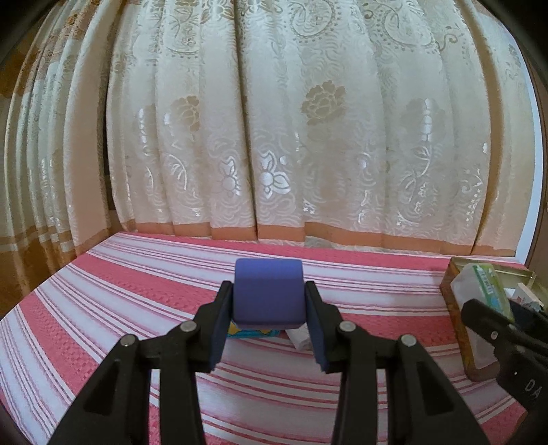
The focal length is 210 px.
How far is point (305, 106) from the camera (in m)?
0.32
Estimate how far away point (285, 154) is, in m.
0.32
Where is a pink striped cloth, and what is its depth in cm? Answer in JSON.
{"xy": [267, 393], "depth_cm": 14.0}
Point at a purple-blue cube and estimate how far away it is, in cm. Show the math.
Position in the image: (269, 288)
Endpoints: (233, 293), (304, 294)
Size in the image = sqrt((304 - 233)**2 + (294 - 293)**2) = 71 px
True size ~ 3.9 cm
Depth = focal length * true size / size in the image = 210 * 3.9 / 71 = 11.5 cm
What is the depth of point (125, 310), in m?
0.22
